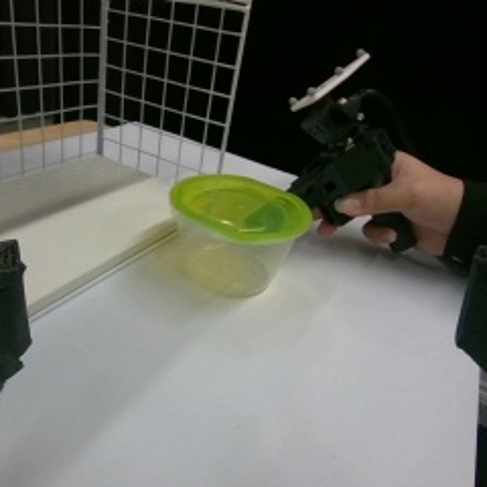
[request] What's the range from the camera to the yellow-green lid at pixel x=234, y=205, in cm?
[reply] 36.9
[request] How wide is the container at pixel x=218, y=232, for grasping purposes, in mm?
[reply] 85
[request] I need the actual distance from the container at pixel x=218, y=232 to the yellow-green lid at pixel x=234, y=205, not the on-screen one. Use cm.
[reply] 8.4
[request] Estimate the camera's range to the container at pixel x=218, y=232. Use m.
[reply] 0.290
